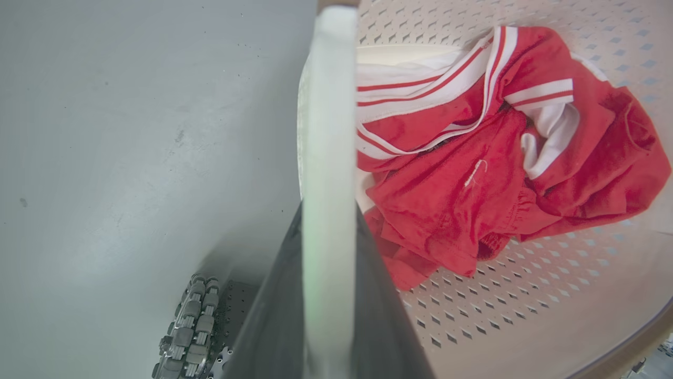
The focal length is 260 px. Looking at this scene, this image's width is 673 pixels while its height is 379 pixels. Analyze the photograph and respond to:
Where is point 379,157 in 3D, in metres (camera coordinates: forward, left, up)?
(0.234, -0.040, 0.022)

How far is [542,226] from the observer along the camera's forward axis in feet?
0.748

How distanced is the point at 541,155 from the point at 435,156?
0.278ft

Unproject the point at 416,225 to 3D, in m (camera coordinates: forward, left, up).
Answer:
(0.233, -0.073, -0.039)

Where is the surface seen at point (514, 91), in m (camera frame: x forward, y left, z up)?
(0.218, -0.154, 0.078)

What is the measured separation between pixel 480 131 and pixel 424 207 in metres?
0.087

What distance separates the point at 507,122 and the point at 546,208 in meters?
0.083

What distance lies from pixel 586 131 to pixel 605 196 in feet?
0.195

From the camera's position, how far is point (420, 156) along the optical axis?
237mm

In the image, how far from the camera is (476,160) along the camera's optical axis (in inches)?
9.12

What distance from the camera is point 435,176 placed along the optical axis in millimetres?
231

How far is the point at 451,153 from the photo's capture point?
9.27 inches

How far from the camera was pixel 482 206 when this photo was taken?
0.229m

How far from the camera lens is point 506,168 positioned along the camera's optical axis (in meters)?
0.229

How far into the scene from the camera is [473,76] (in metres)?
0.229

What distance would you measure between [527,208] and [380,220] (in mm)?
128

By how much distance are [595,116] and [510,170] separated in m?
0.071

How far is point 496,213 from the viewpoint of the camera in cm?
22.4
